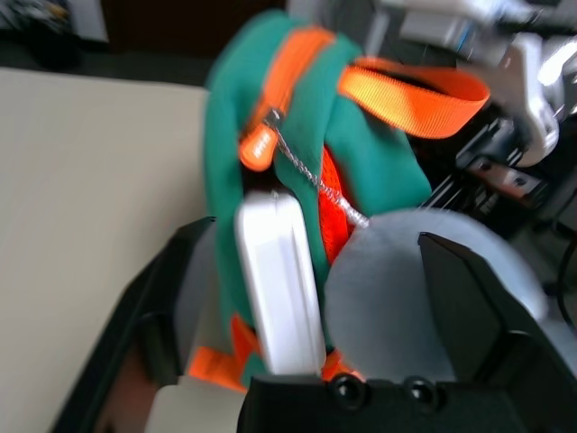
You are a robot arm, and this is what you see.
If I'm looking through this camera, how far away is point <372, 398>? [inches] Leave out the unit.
2.4

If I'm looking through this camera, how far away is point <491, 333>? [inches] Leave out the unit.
3.4

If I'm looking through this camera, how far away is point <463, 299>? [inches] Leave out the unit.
3.9

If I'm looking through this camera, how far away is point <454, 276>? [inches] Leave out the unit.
4.2

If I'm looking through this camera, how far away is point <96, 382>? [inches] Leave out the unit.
2.5

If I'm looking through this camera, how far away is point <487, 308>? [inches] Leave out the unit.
3.5

